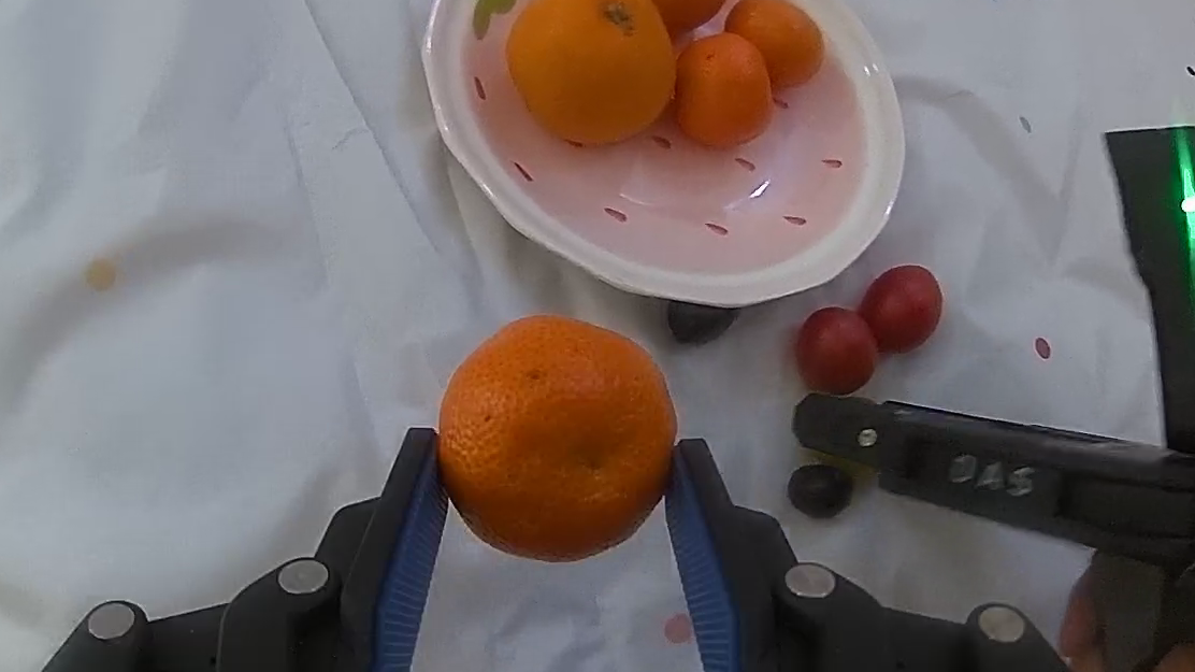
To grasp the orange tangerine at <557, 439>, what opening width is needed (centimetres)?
Around 4.0 centimetres across.
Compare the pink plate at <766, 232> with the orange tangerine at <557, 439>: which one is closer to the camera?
I'd say the orange tangerine.
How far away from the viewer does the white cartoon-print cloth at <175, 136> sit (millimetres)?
Somewhere near 197 millimetres.
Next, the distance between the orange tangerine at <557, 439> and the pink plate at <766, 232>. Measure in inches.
Approximately 6.7 inches.
